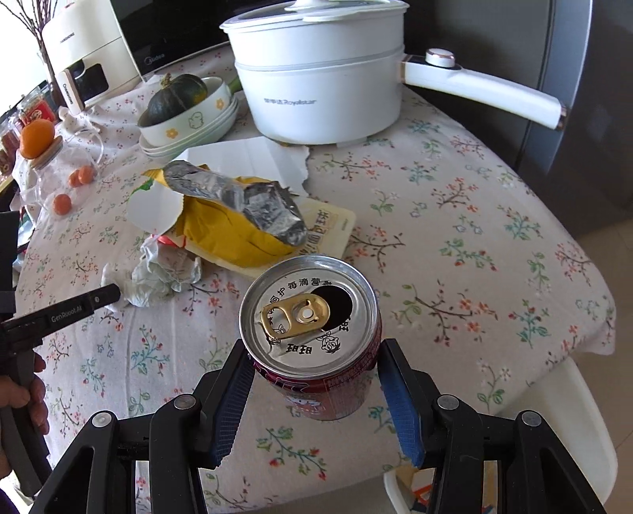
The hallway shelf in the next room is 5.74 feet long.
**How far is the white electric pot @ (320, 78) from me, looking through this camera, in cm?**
26.2

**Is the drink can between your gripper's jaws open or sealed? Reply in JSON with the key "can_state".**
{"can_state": "open"}

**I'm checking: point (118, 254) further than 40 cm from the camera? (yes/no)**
no

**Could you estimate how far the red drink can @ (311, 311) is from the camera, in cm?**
9.6

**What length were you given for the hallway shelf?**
The hallway shelf is 5.74 feet long.

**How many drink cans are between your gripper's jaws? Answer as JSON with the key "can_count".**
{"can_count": 1}

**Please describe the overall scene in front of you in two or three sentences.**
A table covered with a floral-patterned cloth holds a white pot with a long handle, some stacked bowls, a crumpled yellow and silver packet and a scrunched-up tissue. My black gripper is positioned around a drink can at the near side of the table. A white appliance and some round orange fruit are towards the left.

